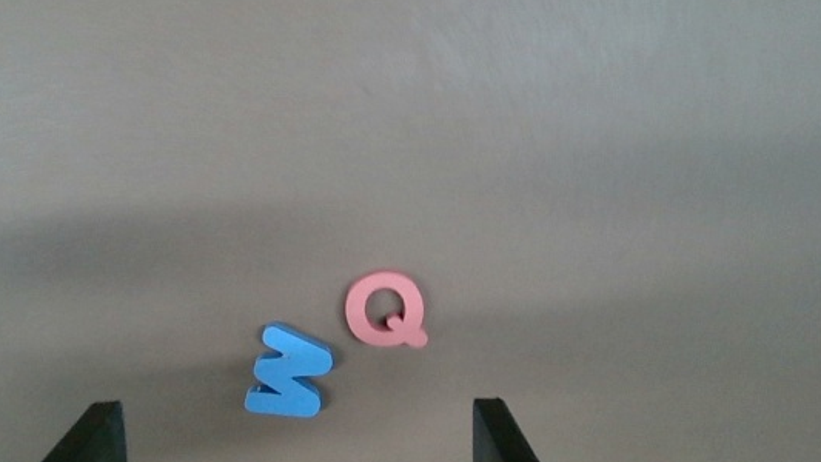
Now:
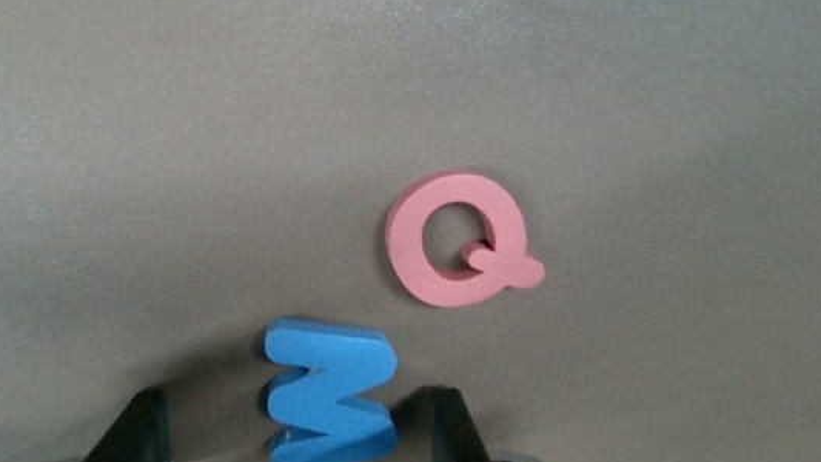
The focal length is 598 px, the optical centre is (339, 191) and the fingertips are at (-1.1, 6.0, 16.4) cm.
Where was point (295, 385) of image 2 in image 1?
[271, 361]
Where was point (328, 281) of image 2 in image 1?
[308, 310]
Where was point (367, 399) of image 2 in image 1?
[309, 381]
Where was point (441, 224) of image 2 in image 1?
[379, 297]
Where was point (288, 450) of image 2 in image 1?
[257, 396]
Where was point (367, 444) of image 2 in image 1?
[301, 406]
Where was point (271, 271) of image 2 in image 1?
[278, 294]
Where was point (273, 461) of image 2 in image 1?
[246, 400]
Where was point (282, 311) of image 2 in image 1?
[278, 318]
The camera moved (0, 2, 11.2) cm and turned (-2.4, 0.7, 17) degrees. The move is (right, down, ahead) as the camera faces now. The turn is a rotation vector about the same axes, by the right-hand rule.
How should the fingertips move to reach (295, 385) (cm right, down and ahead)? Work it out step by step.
In image 1: (271, 361)
Lens distortion: small
Corrected for the turn = (271, 361) rotated by (2.4, -0.7, -17) degrees = (313, 348)
Parallax in y = 348 − 385 = -37 px
Pixels from centre = 348 − 191 = 157 px
Depth = (focal length × move down − pixels from centre × move ahead) ÷ parallax = (598 × 2 − 157 × 11.2) ÷ (-37) = (1196 − 1758.4) ÷ (-37) = -562.4 ÷ (-37) = 15.2 cm
Right of the camera = (x − centre x) × depth ÷ focal length = (295 − 339) × 15.2 ÷ 598 = -1.1 cm
Down from the camera = (y − centre y) × depth ÷ focal length = (385 − 191) × 15.2 ÷ 598 = 4.9 cm
From the fingertips = (right, down, depth) − fingertips = (-1.1, 4.9, 15.2) − (-1.1, 6.0, 16.4) = (0.0, -1.1, -1.2) cm
If I closed now, would that point be between the fingertips? maybe
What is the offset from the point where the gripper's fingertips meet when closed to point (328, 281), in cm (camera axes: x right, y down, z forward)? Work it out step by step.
In image 1: (308, 310)
Lens distortion: small
Corrected for the turn = (308, 310) rotated by (2.4, -0.7, -17) degrees = (333, 289)
Parallax in y = 289 − 281 = 8 px, too small to triangulate
Estimated depth ≈ 14.7 cm
Right of the camera = (x − centre x) × depth ÷ focal length = (328 − 339) × 14.7 ÷ 598 = -0.3 cm
Down from the camera = (y − centre y) × depth ÷ focal length = (281 − 191) × 14.7 ÷ 598 = 2.2 cm
From the fingertips = (right, down, depth) − fingertips = (-0.3, 2.2, 14.7) − (-1.1, 6.0, 16.4) = (0.8, -3.8, -1.7) cm
If I closed now, would that point be between the fingertips? no
